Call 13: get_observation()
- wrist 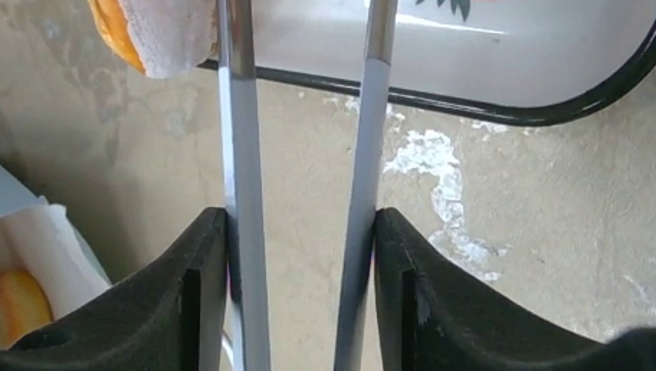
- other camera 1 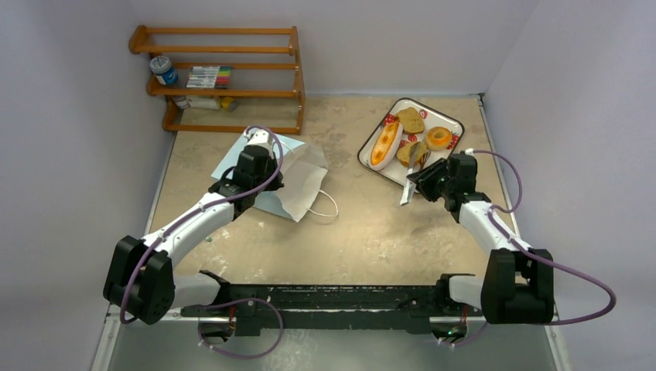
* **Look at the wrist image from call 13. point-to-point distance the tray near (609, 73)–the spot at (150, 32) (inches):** 6
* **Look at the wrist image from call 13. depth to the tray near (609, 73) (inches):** 6
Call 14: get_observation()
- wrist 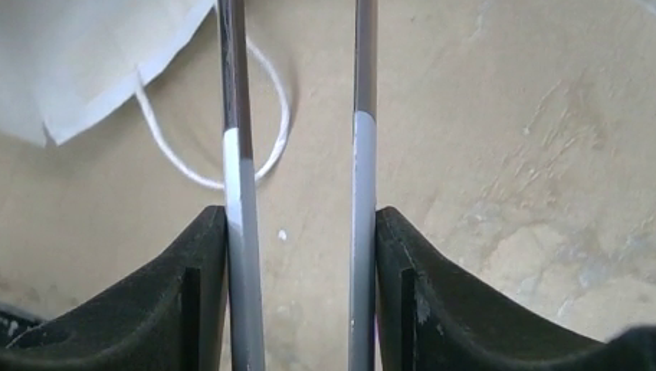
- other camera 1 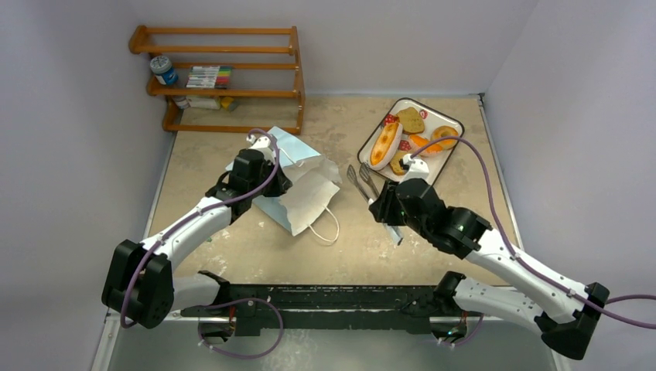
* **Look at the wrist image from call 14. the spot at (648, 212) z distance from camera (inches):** 11
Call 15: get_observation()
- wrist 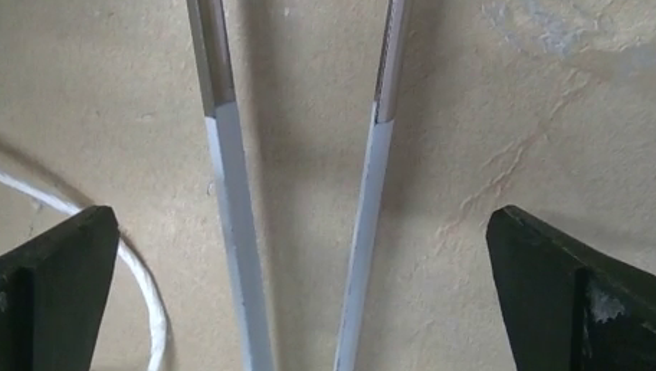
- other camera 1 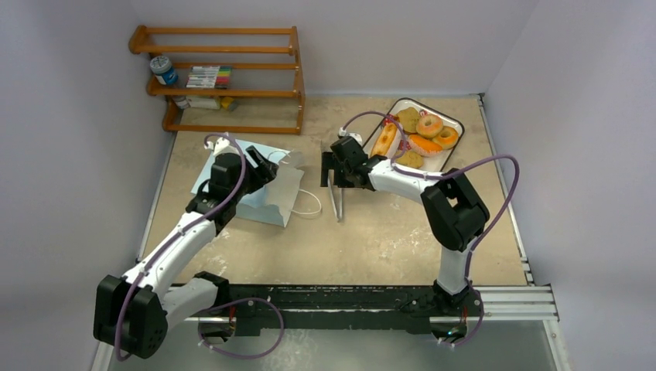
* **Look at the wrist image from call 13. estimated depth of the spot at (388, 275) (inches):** 5
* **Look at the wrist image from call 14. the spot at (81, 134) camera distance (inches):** 16
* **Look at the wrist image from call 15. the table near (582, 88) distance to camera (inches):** 6
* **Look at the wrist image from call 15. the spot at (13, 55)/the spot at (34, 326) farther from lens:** spot at (13, 55)
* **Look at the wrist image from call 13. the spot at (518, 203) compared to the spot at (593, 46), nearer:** spot at (593, 46)
